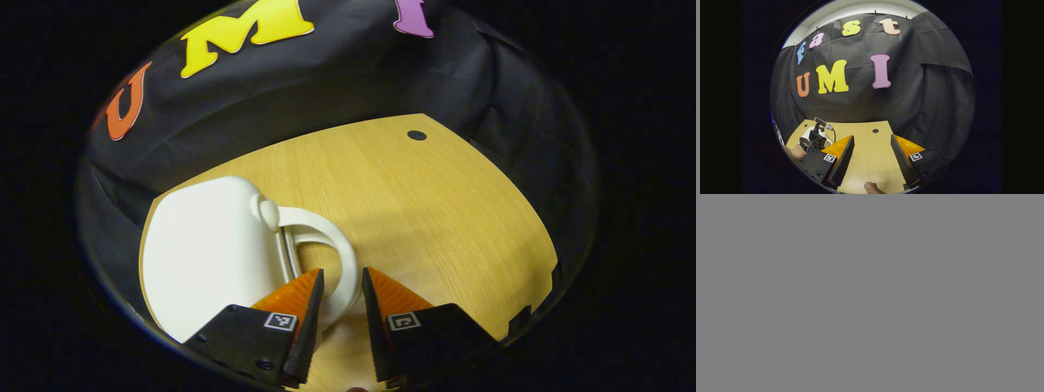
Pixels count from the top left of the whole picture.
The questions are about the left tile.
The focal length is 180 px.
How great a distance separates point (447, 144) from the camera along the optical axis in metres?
0.411

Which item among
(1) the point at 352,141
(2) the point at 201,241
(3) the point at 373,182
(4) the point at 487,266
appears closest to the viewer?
(2) the point at 201,241

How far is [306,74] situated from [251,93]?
0.463 ft

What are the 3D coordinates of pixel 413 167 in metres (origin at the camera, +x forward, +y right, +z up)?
(0.361, 0.149, 0.079)

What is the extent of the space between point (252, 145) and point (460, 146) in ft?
1.958

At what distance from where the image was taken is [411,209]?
294 mm

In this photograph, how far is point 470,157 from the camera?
37.5 cm

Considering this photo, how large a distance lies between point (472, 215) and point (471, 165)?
175mm

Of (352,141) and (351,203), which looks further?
(352,141)

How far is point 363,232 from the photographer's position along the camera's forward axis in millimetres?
274

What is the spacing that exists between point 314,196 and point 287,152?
19.1cm

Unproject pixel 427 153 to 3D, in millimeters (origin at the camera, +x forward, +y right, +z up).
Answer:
(391, 202, 130)

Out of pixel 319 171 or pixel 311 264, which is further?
pixel 319 171

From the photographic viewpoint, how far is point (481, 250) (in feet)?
0.730

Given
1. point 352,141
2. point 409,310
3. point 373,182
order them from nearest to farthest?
point 409,310 → point 373,182 → point 352,141

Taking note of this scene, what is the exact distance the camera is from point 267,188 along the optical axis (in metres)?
0.358

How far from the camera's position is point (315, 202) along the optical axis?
0.322m

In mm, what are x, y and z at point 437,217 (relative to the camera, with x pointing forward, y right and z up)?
(276, 163, -38)

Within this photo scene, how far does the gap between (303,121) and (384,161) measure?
25.1 centimetres

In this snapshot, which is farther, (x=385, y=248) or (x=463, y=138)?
(x=463, y=138)

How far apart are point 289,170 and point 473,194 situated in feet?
1.372

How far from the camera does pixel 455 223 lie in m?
0.265

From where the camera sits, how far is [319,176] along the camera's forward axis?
0.365 meters
